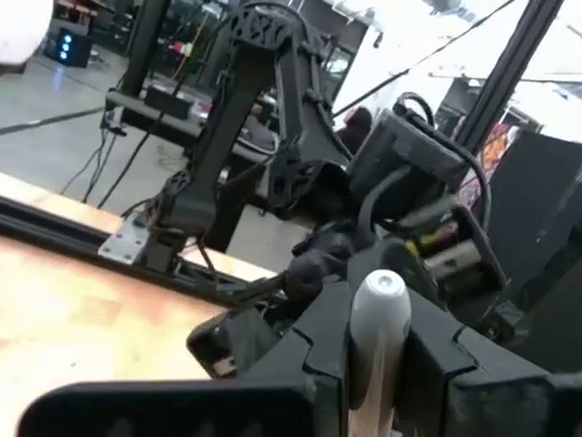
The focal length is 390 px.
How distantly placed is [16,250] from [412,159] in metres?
0.550

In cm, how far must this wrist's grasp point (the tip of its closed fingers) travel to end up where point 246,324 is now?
11.7

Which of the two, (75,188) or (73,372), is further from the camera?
(75,188)

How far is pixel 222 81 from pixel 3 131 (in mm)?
3184

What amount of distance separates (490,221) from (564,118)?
63.24 inches

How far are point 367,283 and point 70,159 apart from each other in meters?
3.355

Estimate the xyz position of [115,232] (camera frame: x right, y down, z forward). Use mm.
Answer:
(-282, 23, 661)

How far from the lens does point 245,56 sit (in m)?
0.484

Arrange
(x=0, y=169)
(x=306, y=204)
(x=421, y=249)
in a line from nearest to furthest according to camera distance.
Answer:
(x=421, y=249), (x=306, y=204), (x=0, y=169)

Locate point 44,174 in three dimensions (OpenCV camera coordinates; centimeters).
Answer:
(-156.5, -28.2, 263.0)

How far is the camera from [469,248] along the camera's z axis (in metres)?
0.197

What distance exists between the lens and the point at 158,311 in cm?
56.5

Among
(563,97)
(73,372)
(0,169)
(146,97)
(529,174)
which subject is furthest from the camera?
(563,97)

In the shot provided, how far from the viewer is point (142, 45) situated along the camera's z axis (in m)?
1.037

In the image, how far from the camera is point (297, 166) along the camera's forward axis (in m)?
0.328

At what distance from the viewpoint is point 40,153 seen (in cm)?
288.0

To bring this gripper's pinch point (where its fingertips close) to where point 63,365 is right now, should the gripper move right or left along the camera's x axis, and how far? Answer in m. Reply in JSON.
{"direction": "left", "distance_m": 0.256}

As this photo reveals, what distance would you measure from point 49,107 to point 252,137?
3.621 m

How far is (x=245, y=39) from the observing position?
0.451m

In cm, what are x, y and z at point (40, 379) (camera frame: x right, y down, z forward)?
(-24.5, 15.8, 40.3)

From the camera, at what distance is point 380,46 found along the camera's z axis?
15.507 ft

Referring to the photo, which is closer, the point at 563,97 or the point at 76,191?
the point at 76,191

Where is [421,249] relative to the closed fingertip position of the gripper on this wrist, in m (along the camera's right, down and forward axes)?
(0.054, -0.003, 0.106)

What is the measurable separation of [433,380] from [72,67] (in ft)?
20.401

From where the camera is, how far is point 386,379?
0.076 meters

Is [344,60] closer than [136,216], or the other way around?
[136,216]

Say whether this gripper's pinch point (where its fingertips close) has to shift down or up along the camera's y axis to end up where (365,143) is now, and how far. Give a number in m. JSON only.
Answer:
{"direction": "up", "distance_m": 0.074}
